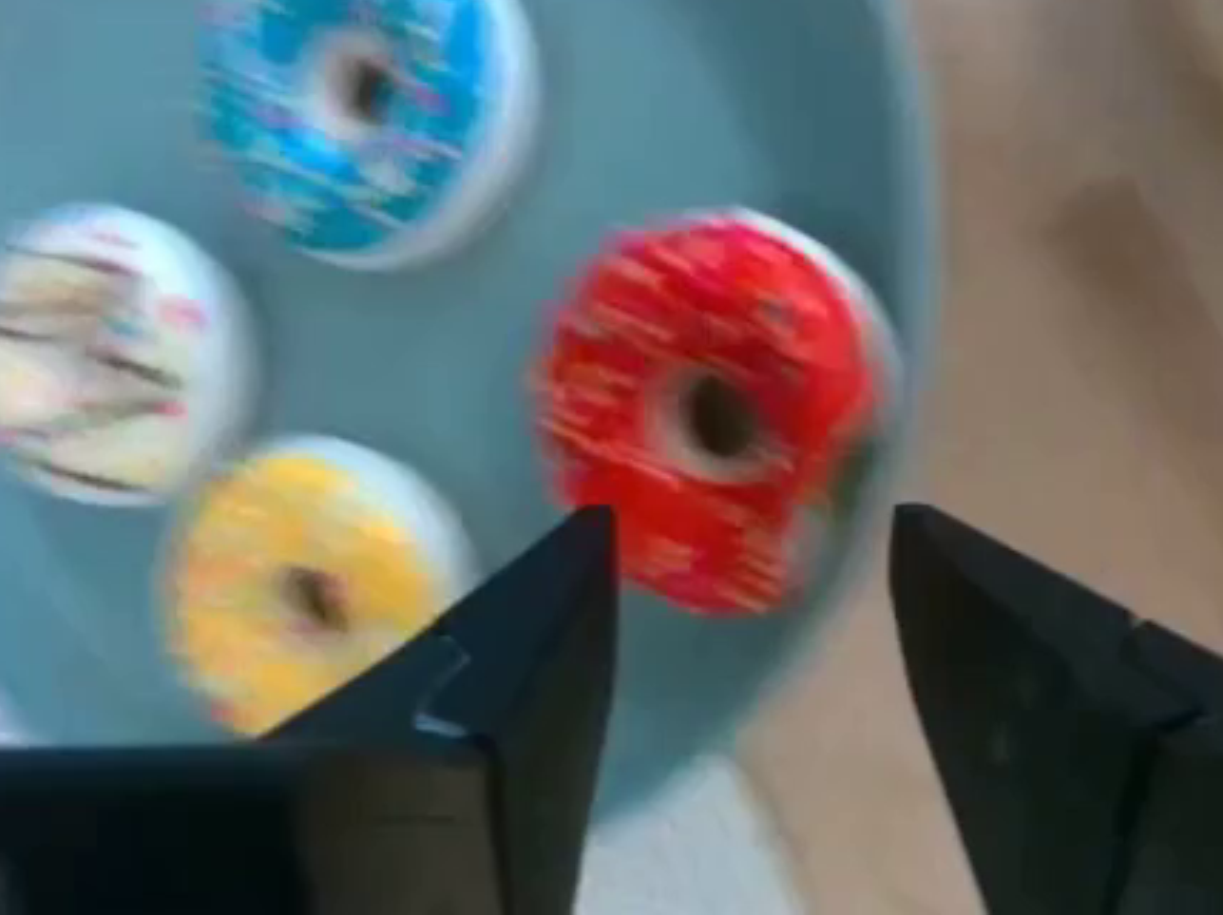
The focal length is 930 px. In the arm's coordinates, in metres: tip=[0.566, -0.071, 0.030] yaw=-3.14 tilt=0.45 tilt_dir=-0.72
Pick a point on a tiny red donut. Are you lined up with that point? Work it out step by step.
Tiny red donut: pixel (719, 332)
Spot straight below the gripper: (778, 555)
Offset right in the image ~ -0.007 m
Offset up in the image ~ 0.026 m
Image right, in the arm's axes = (cos(yaw), sin(yaw)) = (cos(-3.14), sin(-3.14)) = (-1.000, -0.002)
Image up, in the arm's axes = (-sin(yaw), cos(yaw)) = (0.002, -1.000)
Move = offset right * image right + offset up * image up = -0.007 * (-1.000, -0.002) + 0.026 * (0.002, -1.000) = (0.007, -0.026) m
Target = tip + move = (0.566, -0.071) + (0.007, -0.026) = (0.573, -0.097) m
Length of the move = sqrt(0.007**2 + (-0.026)**2) = 0.027 m
Lined up (within 0.02 m)? 0.027 >= 0.02, so no
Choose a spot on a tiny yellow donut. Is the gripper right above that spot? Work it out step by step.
Tiny yellow donut: pixel (320, 554)
Spot straight below the gripper: (778, 555)
Offset right in the image ~ -0.065 m
Offset up in the image ~ -0.005 m
Image right, in the arm's axes = (cos(yaw), sin(yaw)) = (cos(-3.14), sin(-3.14)) = (-1.000, -0.002)
Image up, in the arm's axes = (-sin(yaw), cos(yaw)) = (0.002, -1.000)
Move = offset right * image right + offset up * image up = -0.065 * (-1.000, -0.002) + (-0.005) * (0.002, -1.000) = (0.065, 0.005) m
Target = tip + move = (0.566, -0.071) + (0.065, 0.005) = (0.631, -0.066) m
Length of the move = sqrt(0.065**2 + 0.005**2) = 0.065 m
Lined up (within 0.02 m)? 0.065 >= 0.02, so no
